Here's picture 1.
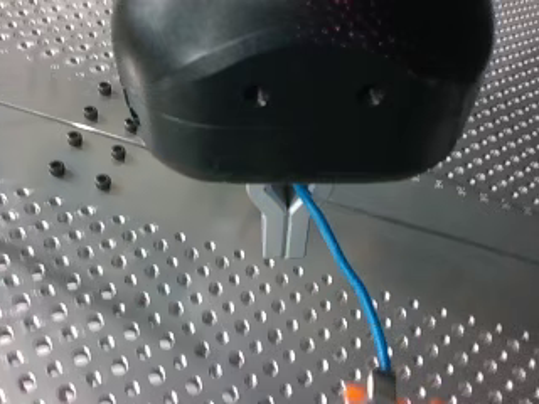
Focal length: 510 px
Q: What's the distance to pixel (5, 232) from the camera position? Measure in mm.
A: Around 292 mm.
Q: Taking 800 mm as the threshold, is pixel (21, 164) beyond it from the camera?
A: No
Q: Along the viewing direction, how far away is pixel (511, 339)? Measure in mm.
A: 347 mm from the camera.
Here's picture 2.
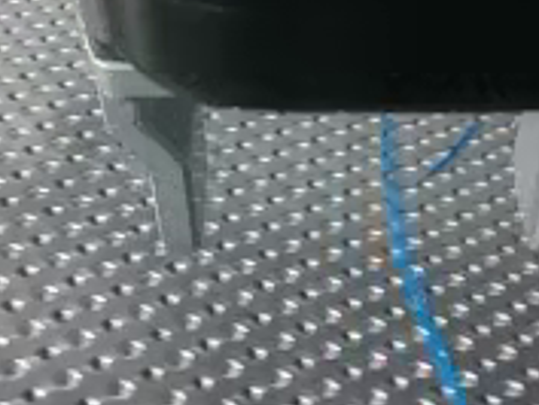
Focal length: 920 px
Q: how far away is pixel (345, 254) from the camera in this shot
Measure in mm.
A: Roughly 444 mm from the viewpoint.
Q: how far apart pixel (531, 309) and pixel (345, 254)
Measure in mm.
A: Somewhere around 92 mm.
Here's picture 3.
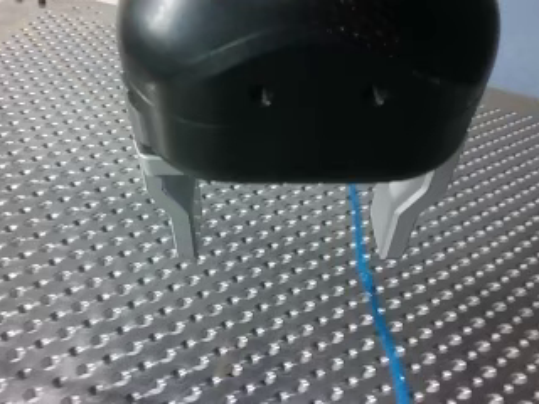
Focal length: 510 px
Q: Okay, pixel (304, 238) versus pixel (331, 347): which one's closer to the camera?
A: Closer: pixel (331, 347)
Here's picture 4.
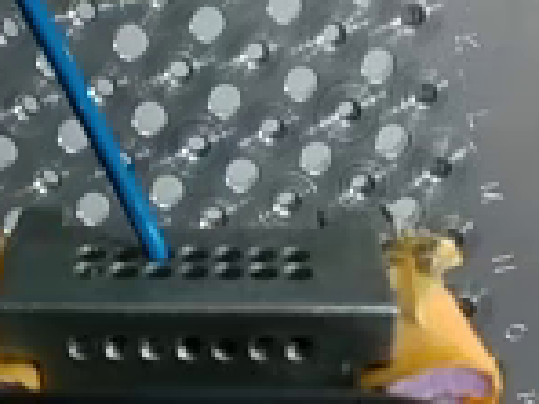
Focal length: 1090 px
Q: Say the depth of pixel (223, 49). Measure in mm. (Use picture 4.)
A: The depth is 279 mm.
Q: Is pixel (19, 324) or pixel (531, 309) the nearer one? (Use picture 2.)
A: I'd say pixel (19, 324).
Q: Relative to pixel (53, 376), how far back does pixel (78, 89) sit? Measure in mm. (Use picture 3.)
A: 231 mm more distance.
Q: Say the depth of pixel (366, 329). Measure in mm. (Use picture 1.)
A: It's 319 mm away.
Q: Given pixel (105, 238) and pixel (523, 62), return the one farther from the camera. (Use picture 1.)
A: Pixel (523, 62) is deeper.
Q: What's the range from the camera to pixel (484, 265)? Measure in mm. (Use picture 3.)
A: 417 mm from the camera.
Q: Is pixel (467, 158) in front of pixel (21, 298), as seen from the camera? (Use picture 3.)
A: No
